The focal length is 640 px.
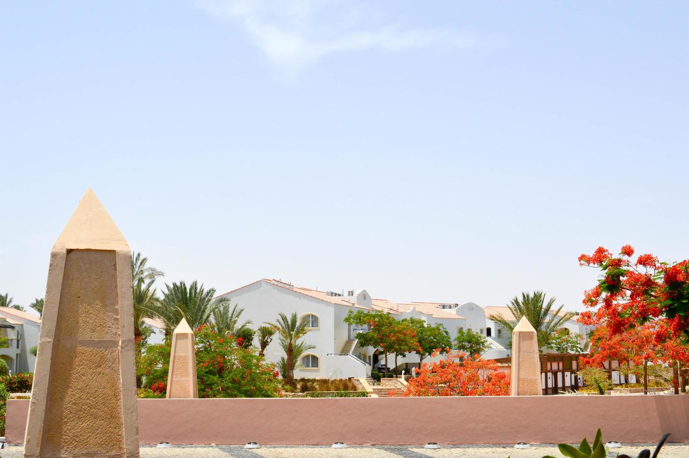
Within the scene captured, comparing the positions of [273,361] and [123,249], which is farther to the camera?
[273,361]

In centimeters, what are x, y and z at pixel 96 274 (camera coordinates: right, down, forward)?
(-263, 49, 680)

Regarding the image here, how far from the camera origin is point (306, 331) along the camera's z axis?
1863 inches

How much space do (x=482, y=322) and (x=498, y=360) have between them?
2817 centimetres

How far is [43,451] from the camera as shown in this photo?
254 inches

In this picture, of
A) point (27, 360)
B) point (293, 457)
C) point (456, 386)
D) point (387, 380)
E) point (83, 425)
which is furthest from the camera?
point (27, 360)

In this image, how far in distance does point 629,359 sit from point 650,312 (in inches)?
672

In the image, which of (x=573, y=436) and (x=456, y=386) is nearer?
(x=573, y=436)

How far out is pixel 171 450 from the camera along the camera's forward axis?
12.3 m

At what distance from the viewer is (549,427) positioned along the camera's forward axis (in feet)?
43.1

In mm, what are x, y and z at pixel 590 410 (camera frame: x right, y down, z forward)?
(5102, 3772, 13273)

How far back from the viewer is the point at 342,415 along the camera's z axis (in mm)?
12992

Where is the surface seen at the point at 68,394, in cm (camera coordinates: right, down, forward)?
(-284, 170, 657)

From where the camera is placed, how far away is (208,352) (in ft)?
64.6

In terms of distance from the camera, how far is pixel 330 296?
55.4m

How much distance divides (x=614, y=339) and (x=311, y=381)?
2473 cm

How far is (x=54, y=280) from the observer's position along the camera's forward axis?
664 cm

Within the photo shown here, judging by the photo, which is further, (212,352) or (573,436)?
(212,352)

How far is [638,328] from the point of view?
83.8ft

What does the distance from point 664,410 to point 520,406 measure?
310cm

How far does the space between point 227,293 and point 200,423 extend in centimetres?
3708

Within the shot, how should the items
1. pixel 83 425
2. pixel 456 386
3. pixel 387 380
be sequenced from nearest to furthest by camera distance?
pixel 83 425
pixel 456 386
pixel 387 380

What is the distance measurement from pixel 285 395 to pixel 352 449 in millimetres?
21654
